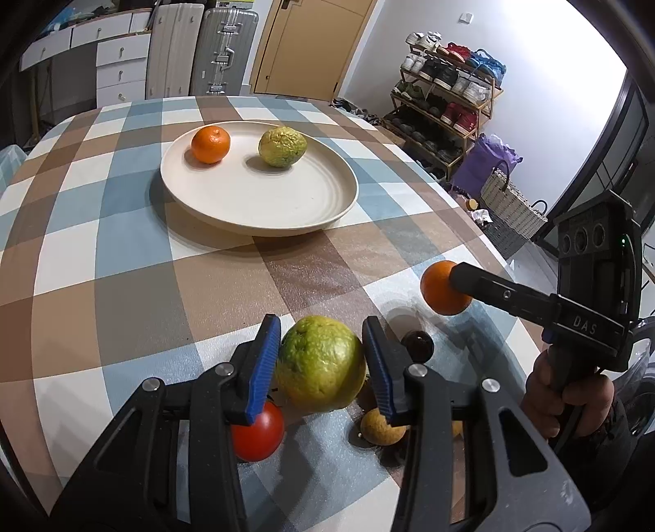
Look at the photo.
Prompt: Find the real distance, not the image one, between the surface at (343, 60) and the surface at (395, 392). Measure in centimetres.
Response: About 335 cm apart.

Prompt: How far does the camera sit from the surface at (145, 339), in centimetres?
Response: 13 cm from the camera.

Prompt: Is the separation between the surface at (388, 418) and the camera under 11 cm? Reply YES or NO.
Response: YES

